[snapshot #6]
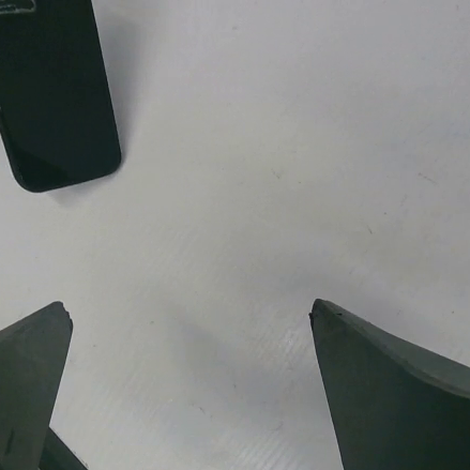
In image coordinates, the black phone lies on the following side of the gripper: left.
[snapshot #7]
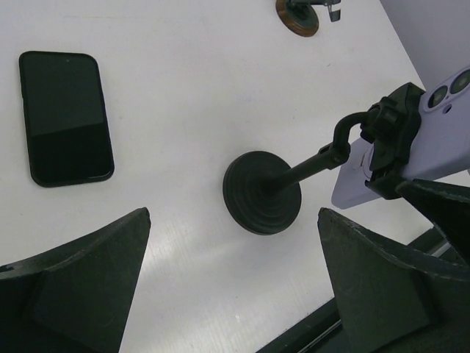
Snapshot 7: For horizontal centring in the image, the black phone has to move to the right.
